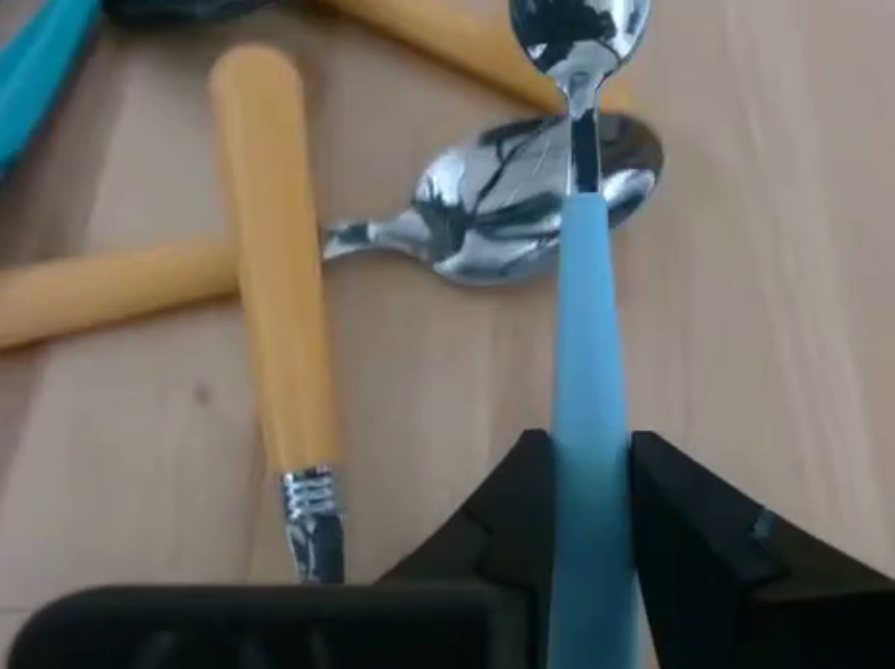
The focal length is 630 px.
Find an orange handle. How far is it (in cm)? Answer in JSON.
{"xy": [256, 79], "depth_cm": 13.6}
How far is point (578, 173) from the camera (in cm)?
11.6
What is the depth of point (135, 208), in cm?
14.2
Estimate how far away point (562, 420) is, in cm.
10.3
